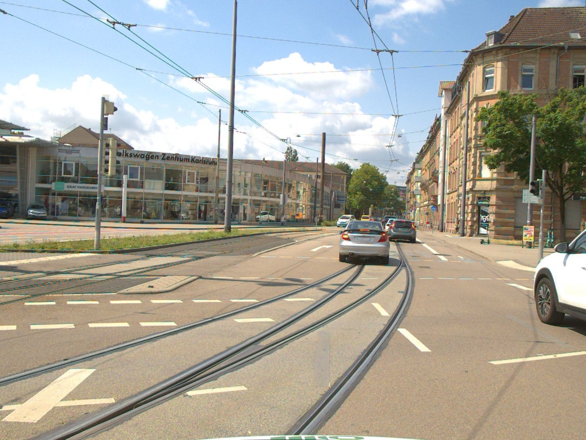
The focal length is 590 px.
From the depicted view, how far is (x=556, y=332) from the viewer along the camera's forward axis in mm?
8140

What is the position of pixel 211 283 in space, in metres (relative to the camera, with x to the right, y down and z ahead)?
(-1.66, 1.24, 12.03)

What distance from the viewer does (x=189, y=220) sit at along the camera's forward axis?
66.3 metres

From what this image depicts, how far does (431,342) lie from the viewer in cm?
721

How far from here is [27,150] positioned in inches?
2381

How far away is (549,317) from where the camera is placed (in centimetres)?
934

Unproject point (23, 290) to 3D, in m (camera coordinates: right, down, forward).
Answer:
(-4.81, 1.19, 10.51)

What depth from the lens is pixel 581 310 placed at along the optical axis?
8.38 m

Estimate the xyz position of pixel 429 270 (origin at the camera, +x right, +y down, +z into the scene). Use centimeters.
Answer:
(398, 139, 1726)

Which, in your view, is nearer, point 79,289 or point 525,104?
point 79,289

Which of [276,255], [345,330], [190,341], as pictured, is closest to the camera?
[190,341]

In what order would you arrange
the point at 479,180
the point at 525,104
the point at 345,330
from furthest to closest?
1. the point at 479,180
2. the point at 525,104
3. the point at 345,330

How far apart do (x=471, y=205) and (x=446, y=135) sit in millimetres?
26374

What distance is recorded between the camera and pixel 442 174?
71876 mm

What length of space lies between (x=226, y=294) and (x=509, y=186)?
43.6m

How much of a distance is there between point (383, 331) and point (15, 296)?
19.6ft

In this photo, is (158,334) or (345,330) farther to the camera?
(345,330)

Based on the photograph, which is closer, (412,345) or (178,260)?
(412,345)

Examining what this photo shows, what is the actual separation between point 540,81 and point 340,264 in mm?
38654

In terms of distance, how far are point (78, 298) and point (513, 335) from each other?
21.9 ft

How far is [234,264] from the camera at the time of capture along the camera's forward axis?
1648 cm

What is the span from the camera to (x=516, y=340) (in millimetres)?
7481

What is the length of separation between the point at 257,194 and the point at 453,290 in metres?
63.2
